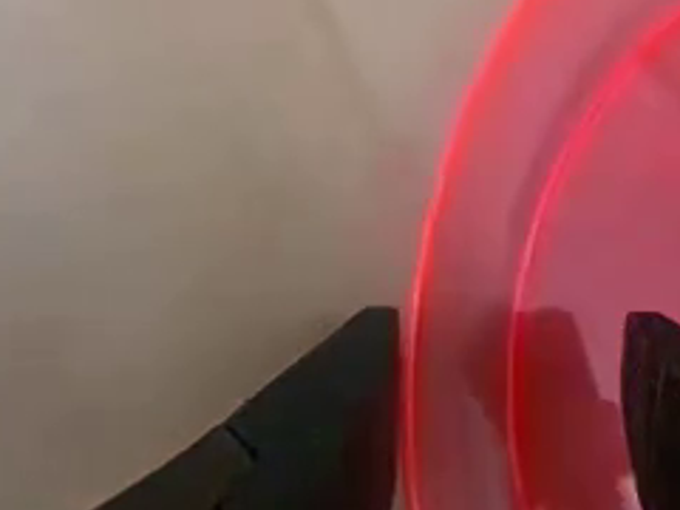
The camera depth at the point at 545,429 is 12 centimetres.
From the lens, the point at 678,483 is about 8 centimetres away.
From the lens, the point at 491,284 is about 12 centimetres away.
The range from the camera to the point at 177,222 is 11 centimetres.
The range from the camera to the point at 468,440 is 12 centimetres.
In camera coordinates, the point at 576,9 has a depth of 12 centimetres.
The picture puts the point at 43,228 at a depth of 10 centimetres.
